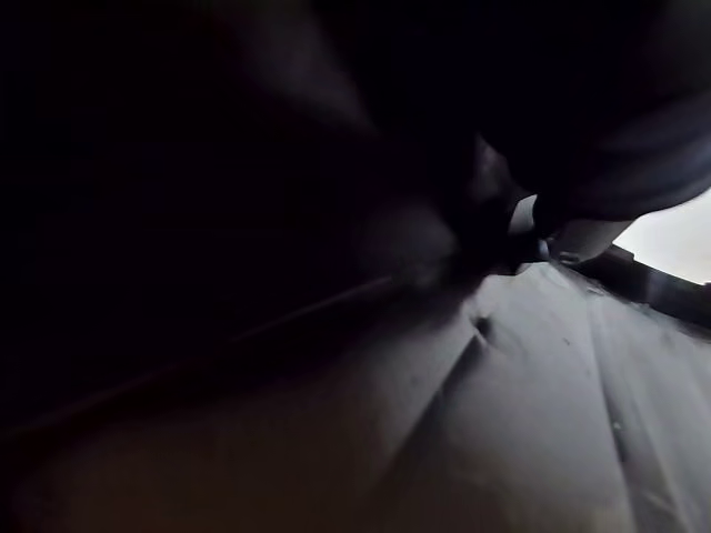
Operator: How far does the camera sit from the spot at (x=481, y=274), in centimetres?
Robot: roughly 13.3 cm
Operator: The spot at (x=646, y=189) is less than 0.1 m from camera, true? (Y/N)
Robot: Y
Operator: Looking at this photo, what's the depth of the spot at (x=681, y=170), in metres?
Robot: roughly 0.068 m
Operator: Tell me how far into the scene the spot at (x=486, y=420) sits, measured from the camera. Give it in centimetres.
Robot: roughly 10.3 cm
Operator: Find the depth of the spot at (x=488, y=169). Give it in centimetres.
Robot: roughly 10.4 cm
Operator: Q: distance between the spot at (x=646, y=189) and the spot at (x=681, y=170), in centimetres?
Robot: roughly 0.7 cm
